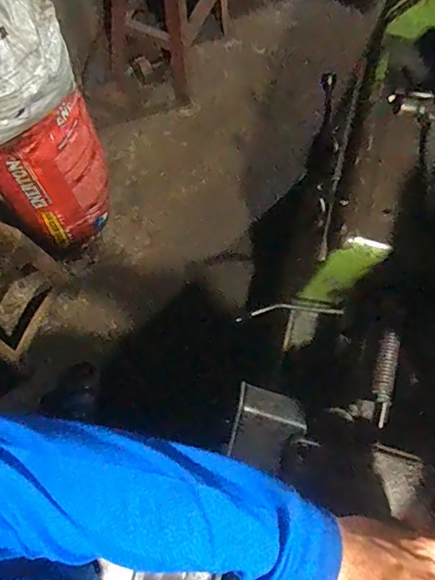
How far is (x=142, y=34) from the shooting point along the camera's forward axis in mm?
1811

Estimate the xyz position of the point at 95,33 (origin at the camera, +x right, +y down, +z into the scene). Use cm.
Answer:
(-45.5, -95.7, 171.3)

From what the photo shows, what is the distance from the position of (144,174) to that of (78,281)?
1.631 ft

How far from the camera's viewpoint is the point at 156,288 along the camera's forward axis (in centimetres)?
167.5

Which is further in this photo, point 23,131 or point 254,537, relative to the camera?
point 23,131

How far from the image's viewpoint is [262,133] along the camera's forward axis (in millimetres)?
1776

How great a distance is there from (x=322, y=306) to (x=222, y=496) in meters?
0.73

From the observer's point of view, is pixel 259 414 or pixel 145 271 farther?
pixel 145 271

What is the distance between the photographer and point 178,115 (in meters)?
1.80

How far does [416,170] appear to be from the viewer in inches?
36.17

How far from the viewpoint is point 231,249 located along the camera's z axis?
1.72 meters

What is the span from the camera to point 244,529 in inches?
14.95

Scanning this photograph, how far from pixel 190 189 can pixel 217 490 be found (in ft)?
4.96

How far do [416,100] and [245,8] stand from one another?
4.372 feet

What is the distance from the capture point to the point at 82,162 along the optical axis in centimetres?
131.3

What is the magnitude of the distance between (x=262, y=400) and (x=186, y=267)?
40.28 inches

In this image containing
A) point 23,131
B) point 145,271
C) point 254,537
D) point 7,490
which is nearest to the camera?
point 7,490

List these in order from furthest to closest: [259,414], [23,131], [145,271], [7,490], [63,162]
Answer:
[145,271]
[63,162]
[23,131]
[259,414]
[7,490]

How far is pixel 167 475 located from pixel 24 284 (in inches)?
51.86

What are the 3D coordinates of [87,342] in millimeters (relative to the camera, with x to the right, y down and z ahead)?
(-434, 174, 1570)

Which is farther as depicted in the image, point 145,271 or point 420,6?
point 145,271

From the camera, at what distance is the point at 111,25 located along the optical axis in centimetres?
171.3

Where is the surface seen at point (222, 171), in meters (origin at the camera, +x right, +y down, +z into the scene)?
(0.017, -0.451, 1.793)
